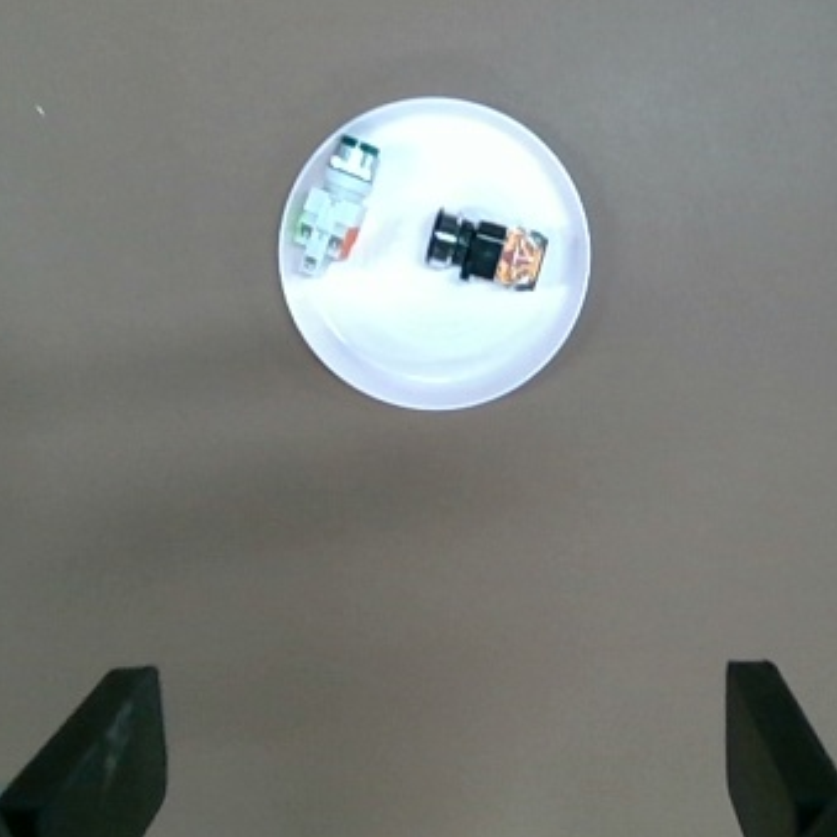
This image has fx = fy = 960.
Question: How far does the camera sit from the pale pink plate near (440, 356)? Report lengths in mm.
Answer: 590

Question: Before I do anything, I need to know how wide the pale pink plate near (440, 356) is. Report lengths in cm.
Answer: 18.5

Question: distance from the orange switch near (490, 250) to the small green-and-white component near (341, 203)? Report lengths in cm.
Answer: 9.1

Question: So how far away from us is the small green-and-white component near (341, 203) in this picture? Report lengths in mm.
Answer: 545

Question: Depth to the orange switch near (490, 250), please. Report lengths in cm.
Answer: 57.1

